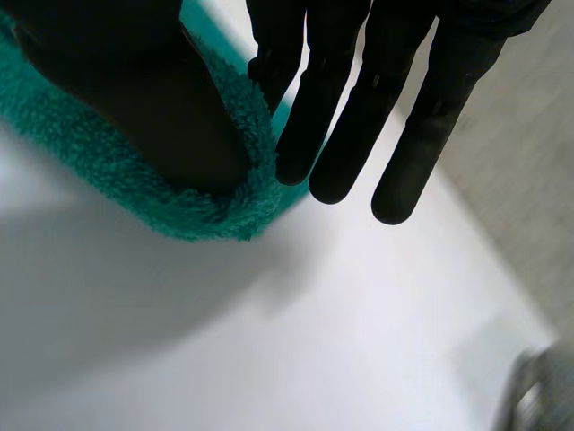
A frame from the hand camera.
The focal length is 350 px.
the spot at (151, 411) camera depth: 0.11 metres.
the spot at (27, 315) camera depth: 0.10 metres.
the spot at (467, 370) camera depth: 0.27 metres.
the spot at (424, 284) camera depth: 0.30 metres.
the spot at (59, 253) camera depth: 0.12 metres.
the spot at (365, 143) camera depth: 0.14 metres.
